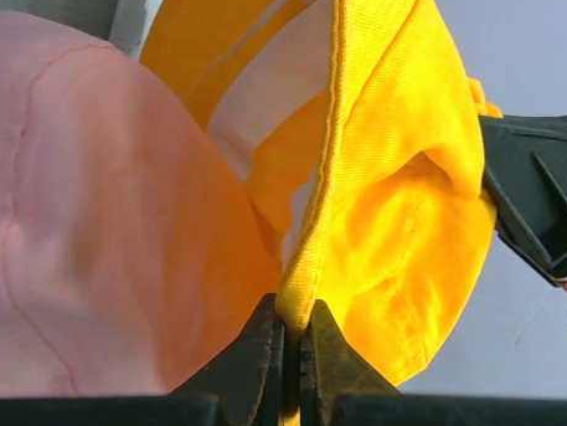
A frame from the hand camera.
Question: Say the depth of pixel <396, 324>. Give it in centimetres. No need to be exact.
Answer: 22 cm

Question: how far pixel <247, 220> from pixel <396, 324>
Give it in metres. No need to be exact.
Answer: 0.08 m

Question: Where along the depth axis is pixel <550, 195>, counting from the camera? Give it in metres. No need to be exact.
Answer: 0.24 m

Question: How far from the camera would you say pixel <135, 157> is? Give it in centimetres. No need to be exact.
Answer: 16 cm

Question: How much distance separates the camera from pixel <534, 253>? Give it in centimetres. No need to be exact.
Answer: 24 cm

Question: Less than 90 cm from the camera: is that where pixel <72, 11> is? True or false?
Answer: True

